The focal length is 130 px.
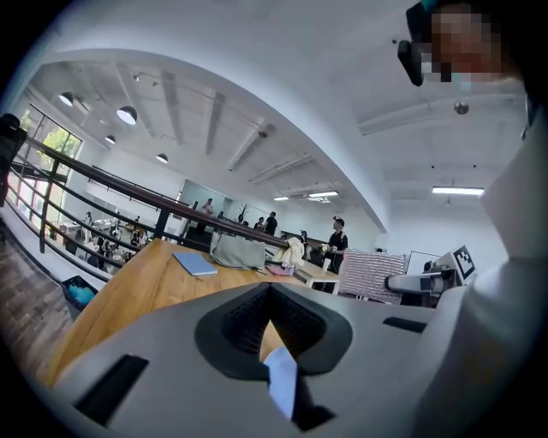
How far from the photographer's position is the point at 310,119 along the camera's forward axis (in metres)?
1.308

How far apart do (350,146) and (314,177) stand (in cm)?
222.0

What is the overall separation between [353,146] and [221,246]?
8.127ft

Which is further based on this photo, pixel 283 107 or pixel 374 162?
pixel 374 162

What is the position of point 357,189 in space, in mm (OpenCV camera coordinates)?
(1429, -492, 1899)

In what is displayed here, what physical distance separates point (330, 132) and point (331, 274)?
2016mm

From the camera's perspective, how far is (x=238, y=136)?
3212 millimetres

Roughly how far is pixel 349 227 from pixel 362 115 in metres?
3.521

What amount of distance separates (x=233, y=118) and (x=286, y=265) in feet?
11.256

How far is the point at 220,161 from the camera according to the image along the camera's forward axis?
14.816 ft

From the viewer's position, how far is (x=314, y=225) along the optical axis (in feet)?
16.499

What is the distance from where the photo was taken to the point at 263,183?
499.1 centimetres

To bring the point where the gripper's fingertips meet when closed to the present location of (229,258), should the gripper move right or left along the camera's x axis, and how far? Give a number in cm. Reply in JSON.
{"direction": "left", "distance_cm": 24.8}

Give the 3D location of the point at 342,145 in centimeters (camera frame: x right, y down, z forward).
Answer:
(106.2, -110.9, 166.1)

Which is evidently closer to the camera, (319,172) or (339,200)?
(319,172)

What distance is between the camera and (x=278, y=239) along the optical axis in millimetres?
1210

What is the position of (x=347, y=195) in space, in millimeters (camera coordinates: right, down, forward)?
(2535, -789, 3951)

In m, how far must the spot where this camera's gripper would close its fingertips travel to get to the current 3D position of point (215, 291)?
0.421

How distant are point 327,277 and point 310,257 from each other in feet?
6.633

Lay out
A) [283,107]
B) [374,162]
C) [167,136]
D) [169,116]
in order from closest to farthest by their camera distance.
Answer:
[283,107]
[374,162]
[169,116]
[167,136]

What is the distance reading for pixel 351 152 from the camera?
1806 mm

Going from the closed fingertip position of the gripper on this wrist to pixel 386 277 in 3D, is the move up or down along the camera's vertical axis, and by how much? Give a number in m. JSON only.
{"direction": "down", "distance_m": 0.049}

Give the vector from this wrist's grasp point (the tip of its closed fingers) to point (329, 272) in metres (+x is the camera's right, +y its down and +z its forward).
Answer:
(0.846, 0.749, 1.639)

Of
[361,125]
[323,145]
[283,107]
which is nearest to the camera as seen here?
[283,107]

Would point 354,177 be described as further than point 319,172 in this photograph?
No

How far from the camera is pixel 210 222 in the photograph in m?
0.887

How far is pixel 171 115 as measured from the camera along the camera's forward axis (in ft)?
8.443
